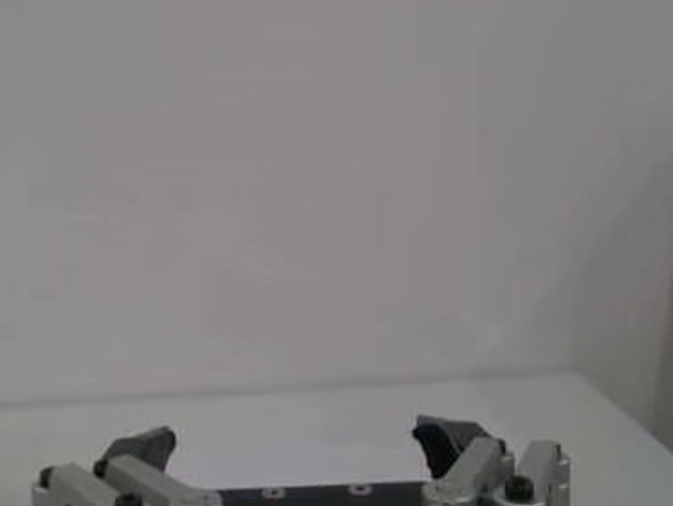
How far away from the viewer does the point at <403, 138> sit?
A. 148.8 centimeters
B. 75.4 centimeters
C. 105.9 centimeters
D. 53.6 centimeters
-> D
From this vantage point, how far off is the point at <215, 241>?
A. 54.7 centimeters
B. 26.3 centimeters
-> A
please estimate depth for the point at <482, 277>
A. 94.7 centimeters
B. 157.6 centimeters
C. 34.2 centimeters
D. 56.9 centimeters
-> D
How far does the camera sit from the point at <668, 279>?
A. 58.0 centimeters
B. 83.1 centimeters
-> A
Where along the depth axis is the point at <488, 385>, counting from the camera?
A. 57.0 centimeters
B. 87.6 centimeters
-> A
Is it more than 100 centimeters from the camera to the point at <518, 165>?
A. Yes
B. No
-> B
Depth to the point at <17, 279>, please.
A. 38.5 centimeters
B. 19.3 centimeters
C. 27.2 centimeters
D. 54.3 centimeters
-> D
